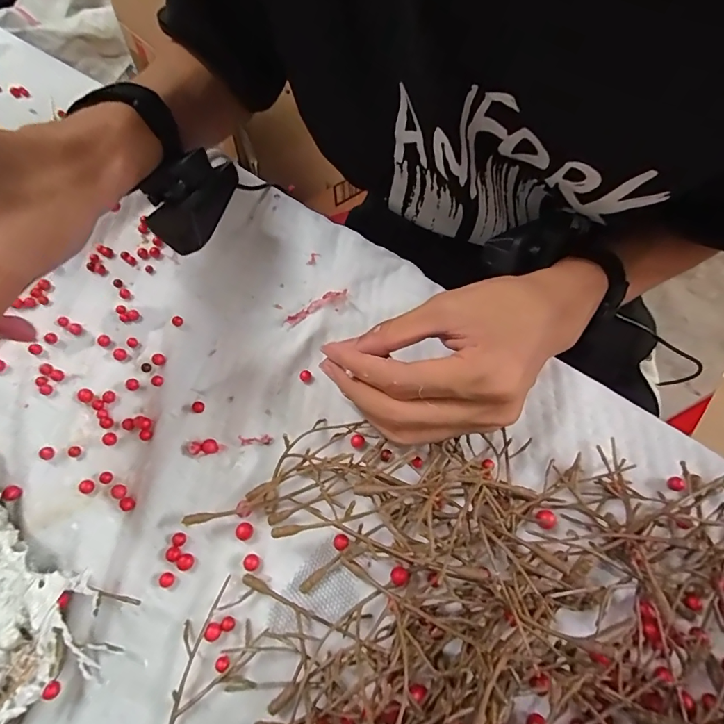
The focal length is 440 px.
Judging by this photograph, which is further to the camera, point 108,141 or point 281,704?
point 108,141

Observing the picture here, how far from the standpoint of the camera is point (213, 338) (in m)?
0.291

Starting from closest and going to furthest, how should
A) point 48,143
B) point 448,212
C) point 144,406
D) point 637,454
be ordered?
point 48,143
point 637,454
point 144,406
point 448,212

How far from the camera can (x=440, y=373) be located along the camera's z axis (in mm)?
199

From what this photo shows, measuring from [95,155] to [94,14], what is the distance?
1.394 metres

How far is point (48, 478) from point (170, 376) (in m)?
0.084

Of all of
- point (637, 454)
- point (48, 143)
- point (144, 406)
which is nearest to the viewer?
point (48, 143)

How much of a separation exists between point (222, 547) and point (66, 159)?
0.624ft

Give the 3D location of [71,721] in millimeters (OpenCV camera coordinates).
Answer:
(-125, 154, 187)

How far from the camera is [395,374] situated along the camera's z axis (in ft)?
0.663

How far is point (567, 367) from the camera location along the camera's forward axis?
0.268 metres

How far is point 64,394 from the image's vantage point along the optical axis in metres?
0.268

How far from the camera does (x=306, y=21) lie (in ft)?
0.790

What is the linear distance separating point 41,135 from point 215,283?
0.470 ft

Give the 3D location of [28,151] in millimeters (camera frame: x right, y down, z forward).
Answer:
(-129, -82, 169)

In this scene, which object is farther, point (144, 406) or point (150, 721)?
point (144, 406)

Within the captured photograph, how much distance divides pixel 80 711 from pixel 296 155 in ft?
1.946

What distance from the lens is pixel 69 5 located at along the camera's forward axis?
48.91 inches

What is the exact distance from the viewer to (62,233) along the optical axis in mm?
173

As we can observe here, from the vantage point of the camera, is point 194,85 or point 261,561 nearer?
point 261,561

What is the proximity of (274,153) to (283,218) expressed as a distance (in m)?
0.272

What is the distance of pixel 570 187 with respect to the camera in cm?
26.3

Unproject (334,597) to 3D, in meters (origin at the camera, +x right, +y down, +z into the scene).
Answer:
(-0.013, 0.113, 0.209)
